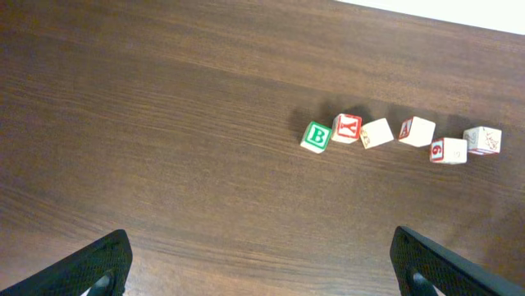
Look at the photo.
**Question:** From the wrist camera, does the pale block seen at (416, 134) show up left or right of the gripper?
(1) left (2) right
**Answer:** 2

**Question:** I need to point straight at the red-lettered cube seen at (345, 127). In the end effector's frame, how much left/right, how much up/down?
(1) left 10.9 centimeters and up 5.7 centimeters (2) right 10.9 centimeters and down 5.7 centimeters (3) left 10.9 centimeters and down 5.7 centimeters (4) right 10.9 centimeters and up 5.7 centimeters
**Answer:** 2

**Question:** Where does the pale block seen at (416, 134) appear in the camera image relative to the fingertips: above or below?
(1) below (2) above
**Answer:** 2

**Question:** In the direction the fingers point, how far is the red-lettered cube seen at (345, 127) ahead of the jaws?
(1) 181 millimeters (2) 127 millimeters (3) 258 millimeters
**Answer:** 3

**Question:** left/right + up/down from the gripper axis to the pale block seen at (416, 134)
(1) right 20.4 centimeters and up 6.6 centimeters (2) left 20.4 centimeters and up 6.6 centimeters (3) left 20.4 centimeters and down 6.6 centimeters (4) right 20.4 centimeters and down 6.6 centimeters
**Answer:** 4

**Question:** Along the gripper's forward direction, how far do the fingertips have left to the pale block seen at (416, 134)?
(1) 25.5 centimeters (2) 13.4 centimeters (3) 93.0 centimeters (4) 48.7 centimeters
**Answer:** 1

